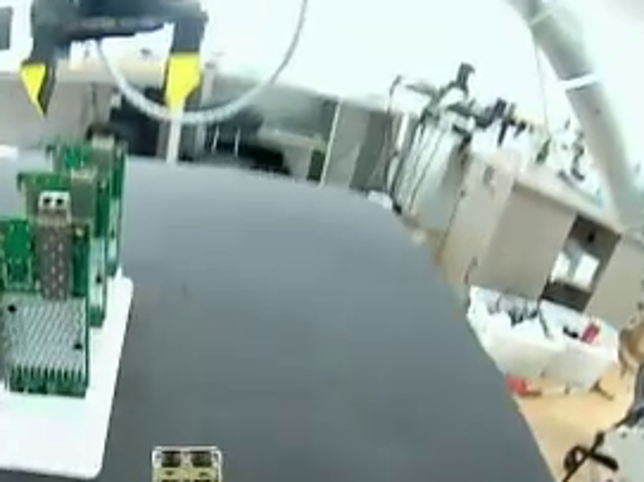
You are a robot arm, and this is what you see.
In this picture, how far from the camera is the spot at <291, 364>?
42.1 cm
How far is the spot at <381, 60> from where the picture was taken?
304.7 cm
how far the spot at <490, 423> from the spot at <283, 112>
270.3 cm
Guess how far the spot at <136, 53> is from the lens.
273.2 cm
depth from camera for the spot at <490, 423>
43.0 cm
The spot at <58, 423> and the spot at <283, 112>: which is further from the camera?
the spot at <283, 112>
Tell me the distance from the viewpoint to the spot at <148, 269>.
49.8 cm
